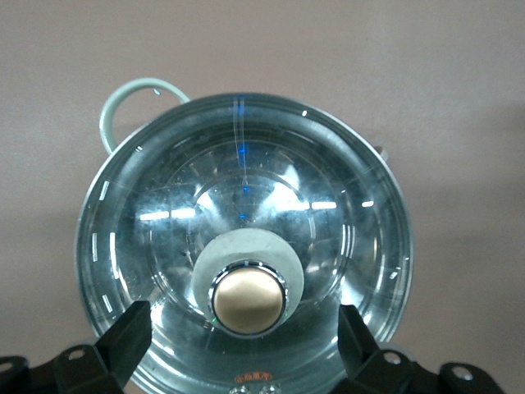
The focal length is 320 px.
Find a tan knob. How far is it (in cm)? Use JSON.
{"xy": [248, 295], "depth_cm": 17.0}
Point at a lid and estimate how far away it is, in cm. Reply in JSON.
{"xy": [303, 205], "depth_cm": 24.2}
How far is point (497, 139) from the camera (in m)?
0.366
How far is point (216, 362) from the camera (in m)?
0.225
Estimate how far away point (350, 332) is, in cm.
12.7
